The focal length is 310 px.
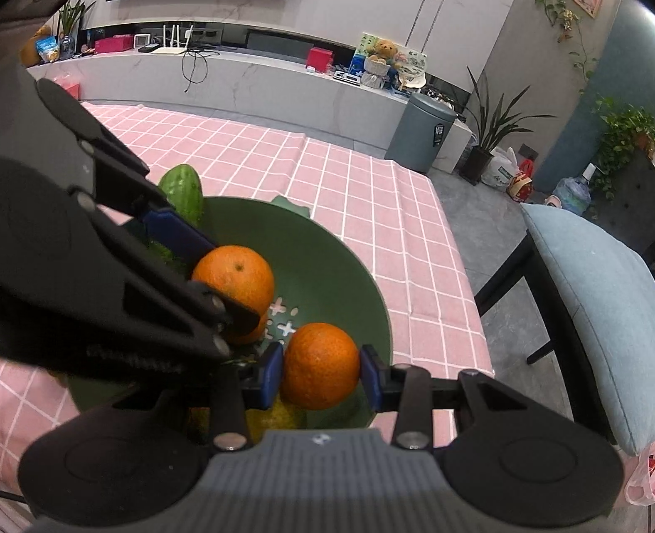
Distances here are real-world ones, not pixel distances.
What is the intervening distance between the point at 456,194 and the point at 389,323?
160.7cm

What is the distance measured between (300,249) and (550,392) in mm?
1048

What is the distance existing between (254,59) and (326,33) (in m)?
0.437

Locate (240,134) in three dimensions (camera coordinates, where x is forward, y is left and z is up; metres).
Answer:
(0.479, 0.146, 0.224)

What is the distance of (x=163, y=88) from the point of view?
4.548 feet

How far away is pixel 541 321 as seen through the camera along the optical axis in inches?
40.47

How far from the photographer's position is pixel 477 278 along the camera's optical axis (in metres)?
1.135

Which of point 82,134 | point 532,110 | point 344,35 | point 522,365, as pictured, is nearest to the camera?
point 82,134

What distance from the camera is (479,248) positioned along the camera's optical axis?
1287 mm

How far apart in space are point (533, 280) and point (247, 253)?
50.8 centimetres

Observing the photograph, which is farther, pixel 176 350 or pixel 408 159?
pixel 408 159

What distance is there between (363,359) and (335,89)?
161.2 centimetres

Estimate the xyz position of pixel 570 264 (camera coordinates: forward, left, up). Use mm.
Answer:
(350, -351, 6)

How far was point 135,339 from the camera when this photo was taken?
5.6cm

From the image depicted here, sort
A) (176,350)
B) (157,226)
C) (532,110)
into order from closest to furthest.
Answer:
(176,350)
(157,226)
(532,110)

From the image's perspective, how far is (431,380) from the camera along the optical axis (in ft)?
0.289

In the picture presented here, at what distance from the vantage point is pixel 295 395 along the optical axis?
0.130 metres

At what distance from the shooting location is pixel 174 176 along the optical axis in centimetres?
18.1

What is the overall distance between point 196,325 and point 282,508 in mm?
61

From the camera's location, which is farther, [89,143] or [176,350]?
[89,143]

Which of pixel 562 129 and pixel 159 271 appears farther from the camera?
pixel 562 129

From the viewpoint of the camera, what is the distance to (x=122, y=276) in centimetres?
6.3

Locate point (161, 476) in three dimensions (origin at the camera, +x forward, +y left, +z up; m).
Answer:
(0.040, 0.029, -0.037)
